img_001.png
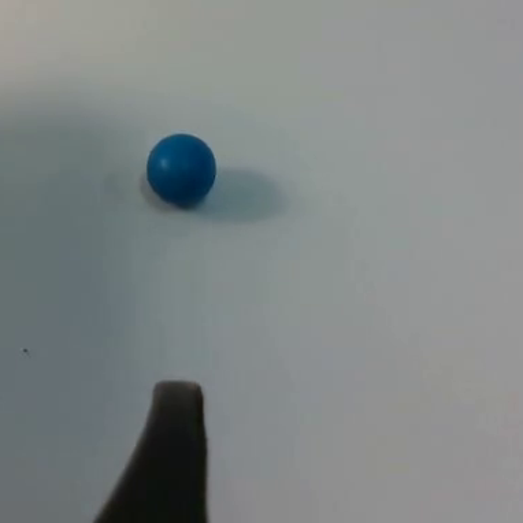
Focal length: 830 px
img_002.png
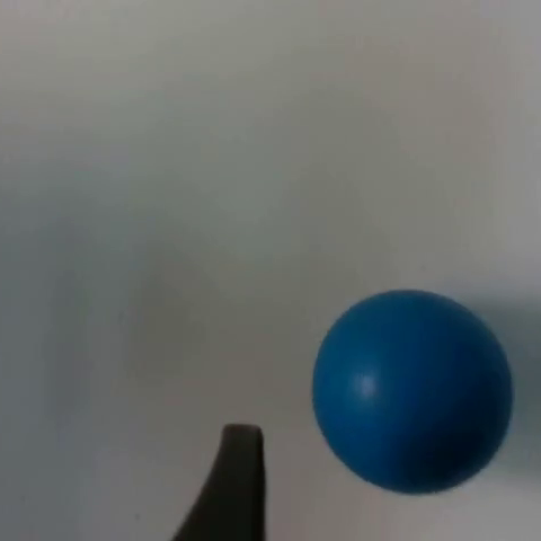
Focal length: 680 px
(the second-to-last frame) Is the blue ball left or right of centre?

Left

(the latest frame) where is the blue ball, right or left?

Right

